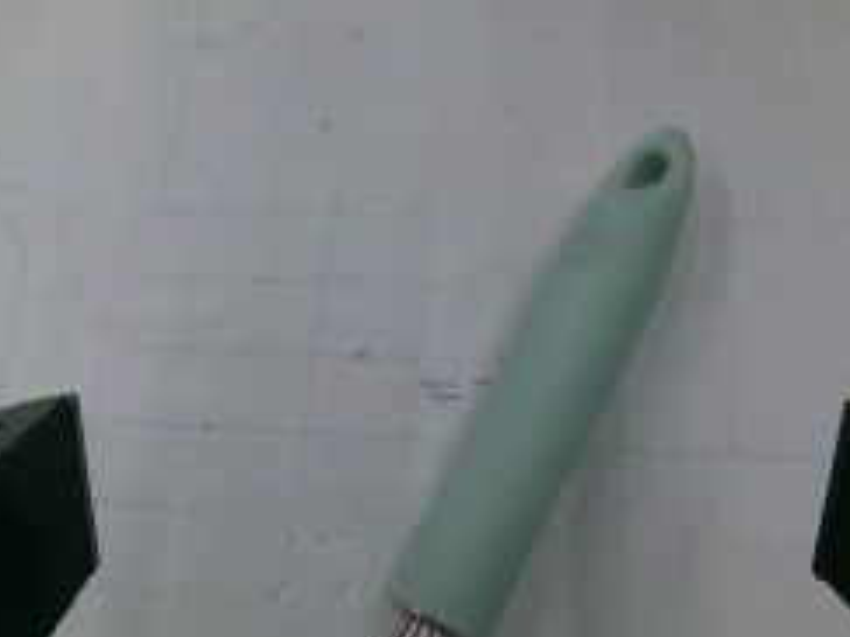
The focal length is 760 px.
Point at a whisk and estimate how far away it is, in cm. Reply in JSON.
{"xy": [452, 582], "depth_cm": 13.9}
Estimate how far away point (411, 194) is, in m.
0.199
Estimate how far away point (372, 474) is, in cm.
17.5
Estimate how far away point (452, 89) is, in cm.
20.8
